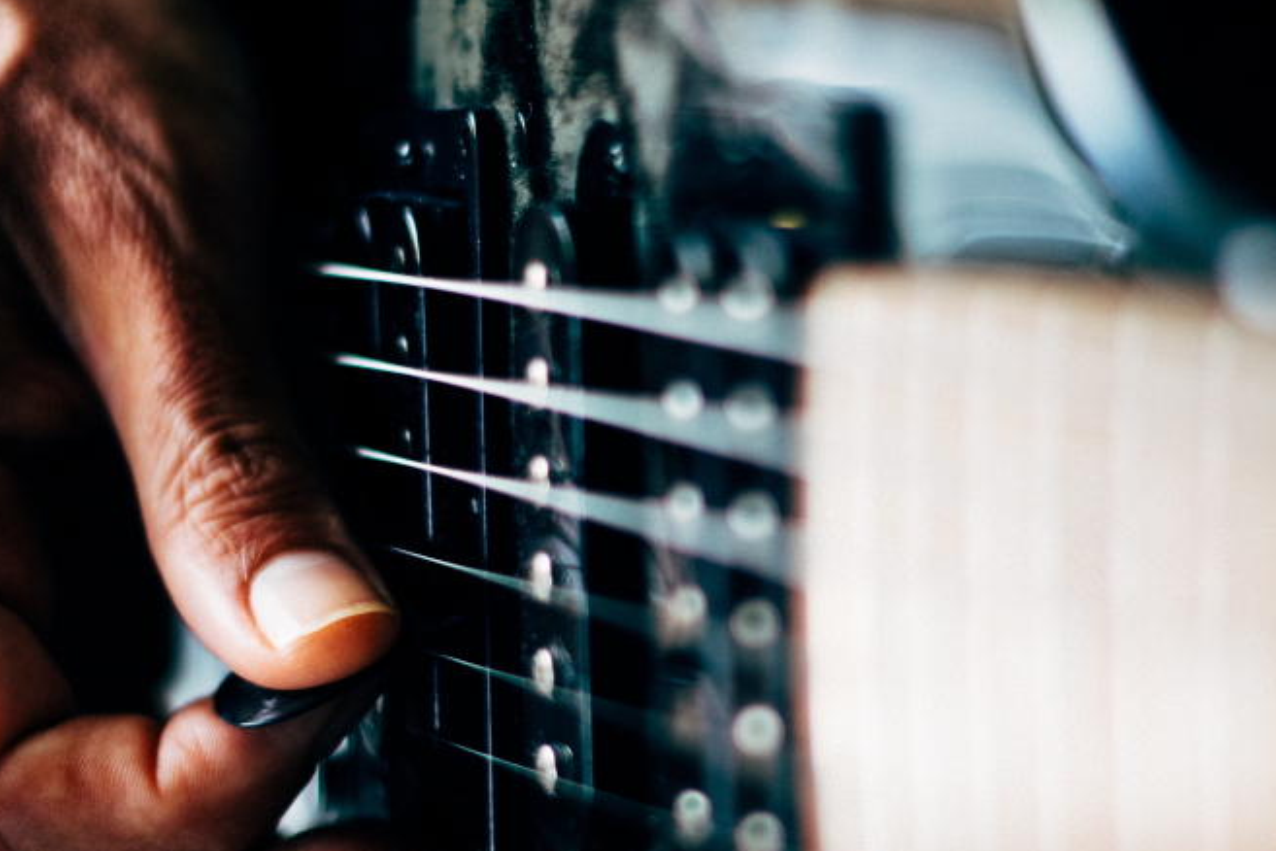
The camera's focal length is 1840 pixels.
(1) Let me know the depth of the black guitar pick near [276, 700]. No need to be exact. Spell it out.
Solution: eight inches
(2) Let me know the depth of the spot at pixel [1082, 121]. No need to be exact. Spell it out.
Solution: six inches
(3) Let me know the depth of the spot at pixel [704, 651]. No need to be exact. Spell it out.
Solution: seven inches
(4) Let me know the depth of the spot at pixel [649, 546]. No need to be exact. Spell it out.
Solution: seven inches
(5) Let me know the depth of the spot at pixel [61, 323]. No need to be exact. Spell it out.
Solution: nine inches
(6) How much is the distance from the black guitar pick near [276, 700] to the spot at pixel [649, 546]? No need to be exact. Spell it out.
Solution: two inches
